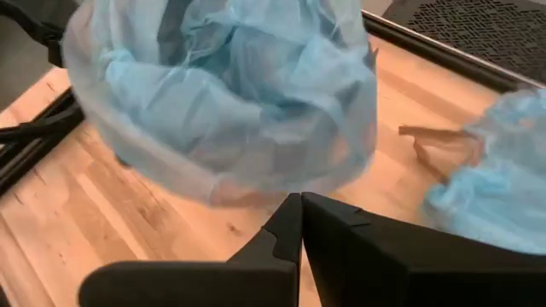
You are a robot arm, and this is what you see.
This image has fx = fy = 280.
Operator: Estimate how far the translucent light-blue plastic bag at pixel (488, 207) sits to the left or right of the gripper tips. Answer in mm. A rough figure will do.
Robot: The left/right gap between the gripper fingers and the translucent light-blue plastic bag at pixel (488, 207) measures 171mm to the right.
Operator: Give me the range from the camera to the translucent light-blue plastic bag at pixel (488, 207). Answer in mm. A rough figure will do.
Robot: The camera is separated from the translucent light-blue plastic bag at pixel (488, 207) by 232mm.
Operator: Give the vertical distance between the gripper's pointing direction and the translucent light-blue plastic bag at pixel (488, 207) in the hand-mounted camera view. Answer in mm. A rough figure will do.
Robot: Viewed through the wrist-mounted camera, the translucent light-blue plastic bag at pixel (488, 207) is displaced vertically from the gripper's boresight by 67mm down.
